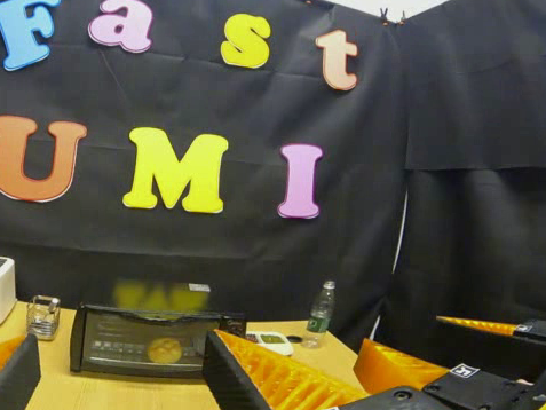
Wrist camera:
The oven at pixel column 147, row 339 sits 0.611 m from the camera.
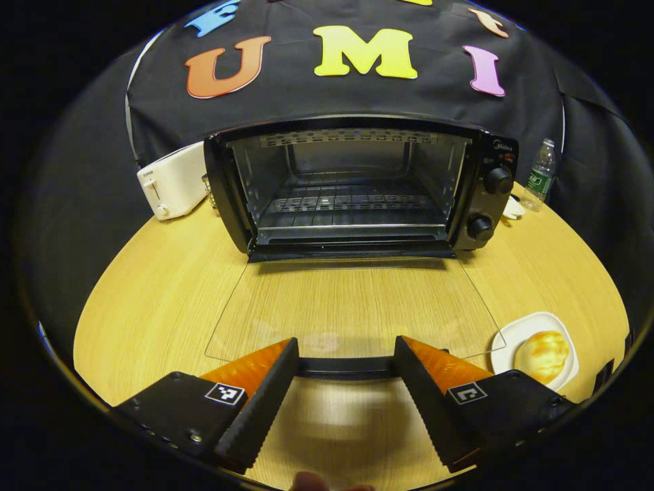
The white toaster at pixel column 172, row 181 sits 0.347 m from the camera.
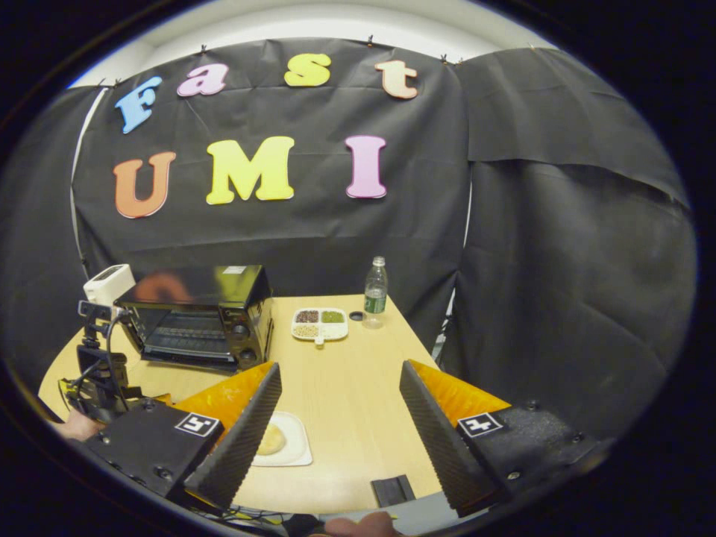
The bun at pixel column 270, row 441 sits 0.271 m from the camera.
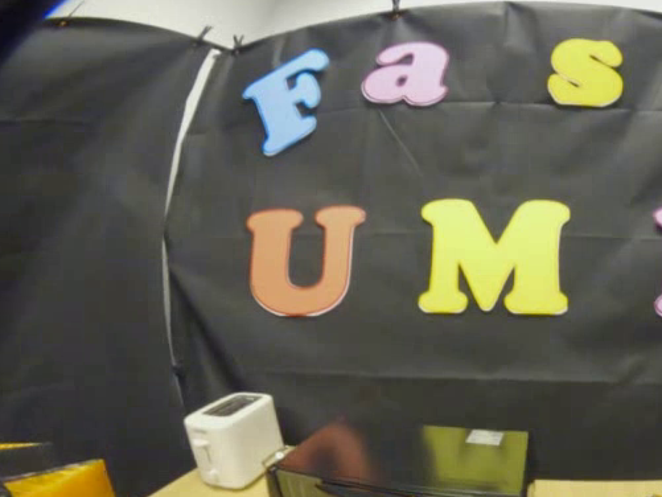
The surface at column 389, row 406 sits 0.953 m from the camera.
